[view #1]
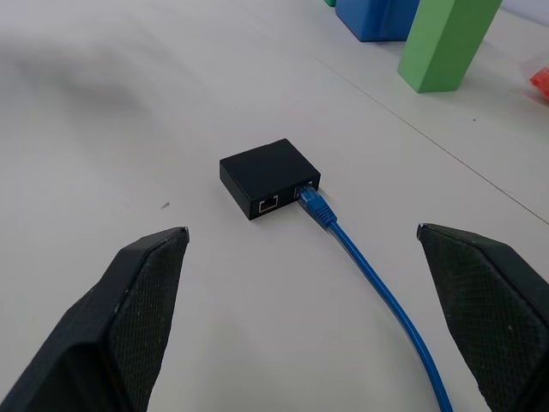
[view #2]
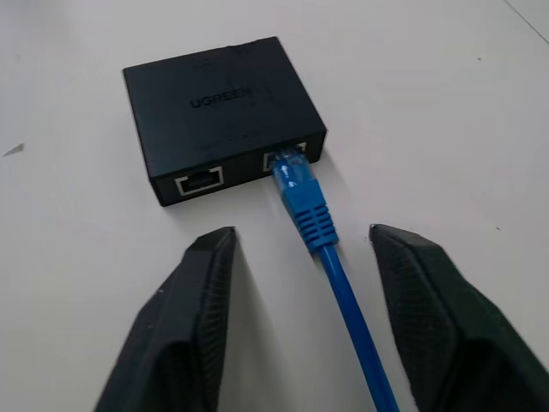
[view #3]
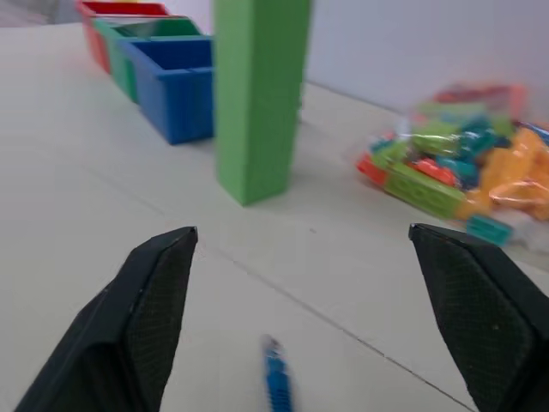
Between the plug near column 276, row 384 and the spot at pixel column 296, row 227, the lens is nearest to the plug near column 276, row 384.
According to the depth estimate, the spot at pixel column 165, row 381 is 74 millimeters from the camera.
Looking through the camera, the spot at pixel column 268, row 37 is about 239 millimeters away.
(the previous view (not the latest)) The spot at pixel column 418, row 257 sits 73 millimeters from the camera.
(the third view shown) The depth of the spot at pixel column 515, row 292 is 63 millimeters.
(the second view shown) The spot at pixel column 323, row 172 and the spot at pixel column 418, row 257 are 56 millimeters apart.
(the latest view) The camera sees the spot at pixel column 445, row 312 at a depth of 83 millimeters.
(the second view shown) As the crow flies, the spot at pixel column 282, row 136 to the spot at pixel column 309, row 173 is 14 millimeters.
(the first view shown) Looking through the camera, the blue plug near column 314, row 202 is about 212 millimeters away.
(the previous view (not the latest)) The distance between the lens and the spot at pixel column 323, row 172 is 122 millimeters.
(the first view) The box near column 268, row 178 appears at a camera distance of 217 millimeters.
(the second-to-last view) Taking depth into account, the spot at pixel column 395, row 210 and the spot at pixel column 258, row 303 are 56 millimeters apart.
